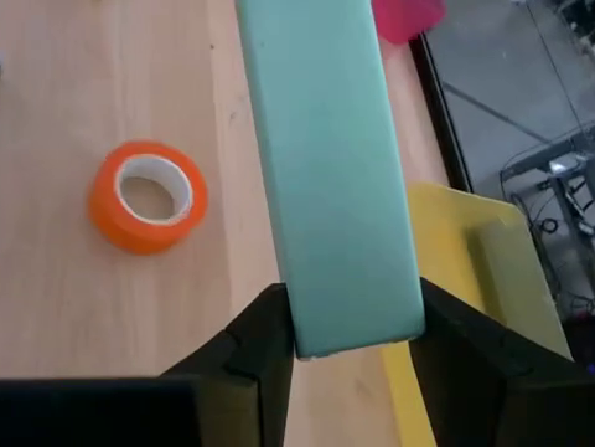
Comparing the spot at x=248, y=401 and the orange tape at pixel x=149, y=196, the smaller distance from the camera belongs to the spot at x=248, y=401.
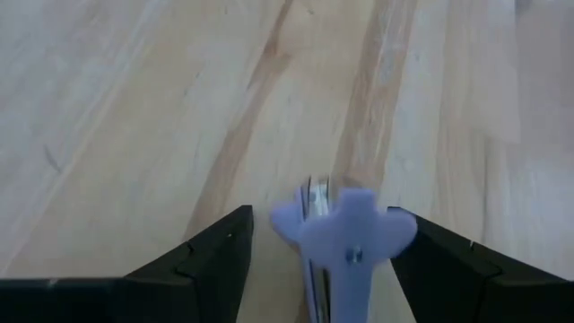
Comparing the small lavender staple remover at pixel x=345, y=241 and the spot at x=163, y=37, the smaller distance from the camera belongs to the small lavender staple remover at pixel x=345, y=241.
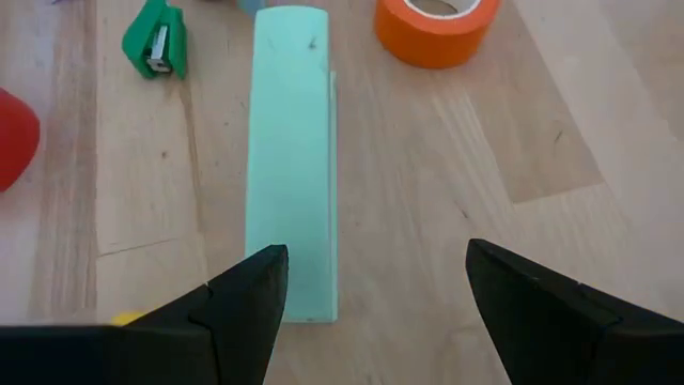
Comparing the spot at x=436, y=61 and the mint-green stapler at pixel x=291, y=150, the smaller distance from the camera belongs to the mint-green stapler at pixel x=291, y=150.
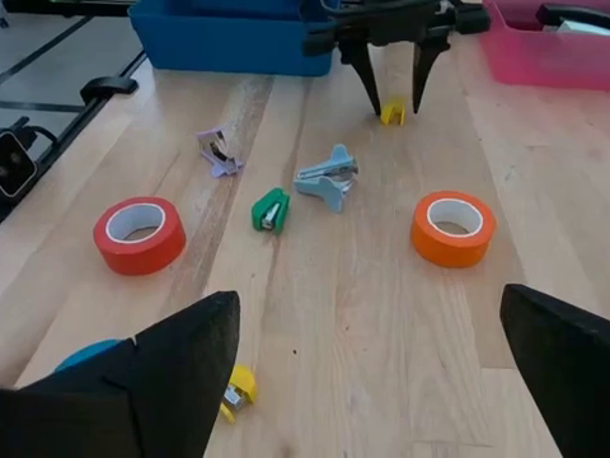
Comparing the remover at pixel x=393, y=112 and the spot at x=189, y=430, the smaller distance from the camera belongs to the spot at x=189, y=430.
